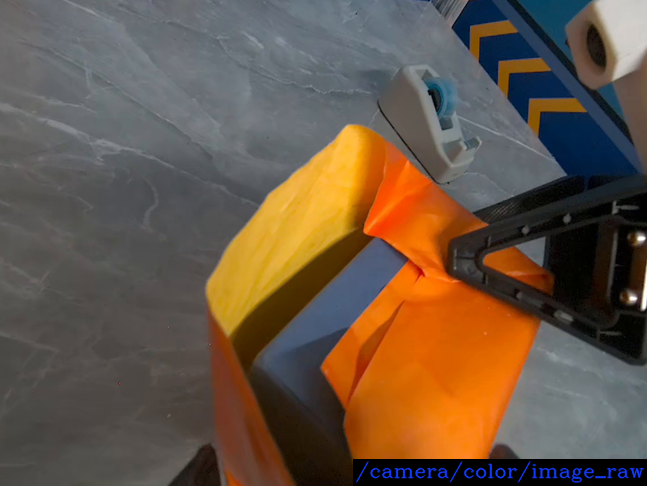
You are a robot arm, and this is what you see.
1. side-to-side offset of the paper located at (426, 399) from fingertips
Right: 1.0 inches.
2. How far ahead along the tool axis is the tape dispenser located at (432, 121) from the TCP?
13.7 inches.
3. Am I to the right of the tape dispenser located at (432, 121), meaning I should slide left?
No.
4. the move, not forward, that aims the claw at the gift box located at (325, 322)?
Left: 0.4 inches, up: 0.2 inches.
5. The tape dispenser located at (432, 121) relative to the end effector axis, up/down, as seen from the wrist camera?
Up: 0.8 inches.
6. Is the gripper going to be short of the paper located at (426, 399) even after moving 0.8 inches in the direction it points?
Yes.
